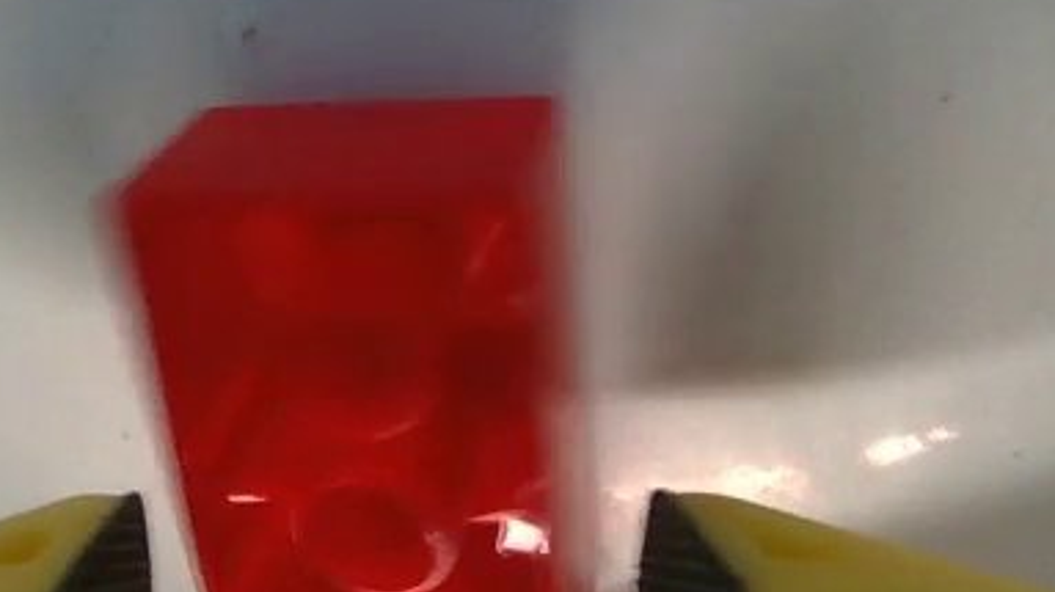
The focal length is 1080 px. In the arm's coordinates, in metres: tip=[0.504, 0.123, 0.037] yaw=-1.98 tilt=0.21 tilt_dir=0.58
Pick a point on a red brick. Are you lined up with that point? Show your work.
Red brick: pixel (364, 384)
Where the gripper would land: (394, 546)
Error right in the picture ≈ -0.001 m
Error up in the picture ≈ 0.022 m
Picture right, in the arm's axes = (cos(yaw), sin(yaw)) = (cos(-1.98), sin(-1.98)) = (-0.398, -0.917)
Picture up, in the arm's axes = (-sin(yaw), cos(yaw)) = (0.917, -0.398)
Move = error right * picture right + error up * picture up = -0.001 * (-0.398, -0.917) + 0.022 * (0.917, -0.398) = (0.021, -0.008) m
New position = tip + move = (0.504, 0.123) + (0.021, -0.008) = (0.525, 0.115) m
Distance to move = sqrt(0.021^2 + (-0.008)^2) = 0.022 m
Lined up (within 0.02 m)? 0.022 >= 0.02, so no
